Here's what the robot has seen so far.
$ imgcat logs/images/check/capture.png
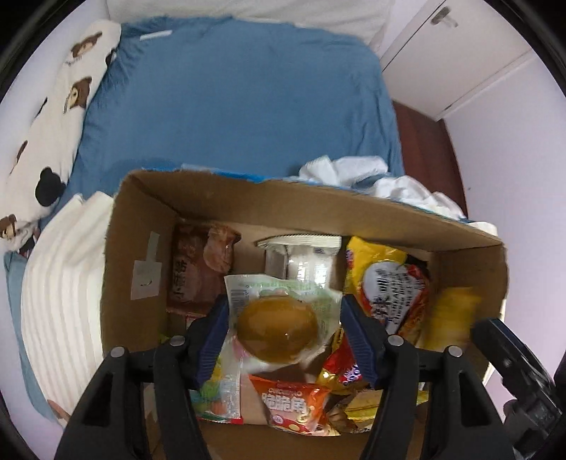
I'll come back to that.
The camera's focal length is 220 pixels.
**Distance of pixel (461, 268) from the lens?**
Around 18.8 cm.

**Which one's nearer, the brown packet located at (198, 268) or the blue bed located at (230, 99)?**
the brown packet

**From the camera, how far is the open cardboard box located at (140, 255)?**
Somewhere near 12.6 cm.

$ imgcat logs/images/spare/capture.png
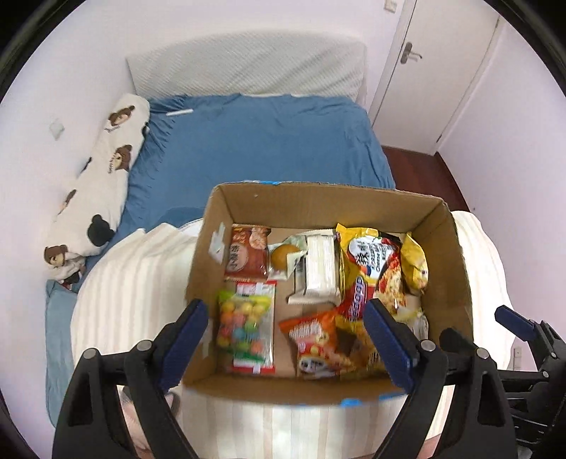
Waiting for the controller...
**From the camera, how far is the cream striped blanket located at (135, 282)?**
The depth is 27.4 cm.

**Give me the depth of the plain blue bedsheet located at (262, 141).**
Looks like 90.9 cm.

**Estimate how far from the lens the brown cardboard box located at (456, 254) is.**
Close to 22.0 cm.

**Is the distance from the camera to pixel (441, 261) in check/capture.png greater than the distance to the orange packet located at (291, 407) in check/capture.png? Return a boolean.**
true

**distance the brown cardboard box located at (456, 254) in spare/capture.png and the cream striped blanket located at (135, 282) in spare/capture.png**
About 46.6 cm, straight-line.

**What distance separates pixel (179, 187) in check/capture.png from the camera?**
It's about 11.7 cm away.

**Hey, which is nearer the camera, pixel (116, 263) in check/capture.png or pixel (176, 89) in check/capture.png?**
I'd say pixel (116, 263) in check/capture.png.

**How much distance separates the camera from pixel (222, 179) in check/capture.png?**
10.2 cm from the camera.

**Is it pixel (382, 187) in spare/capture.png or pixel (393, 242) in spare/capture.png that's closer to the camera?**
Pixel (393, 242) in spare/capture.png is the nearer one.

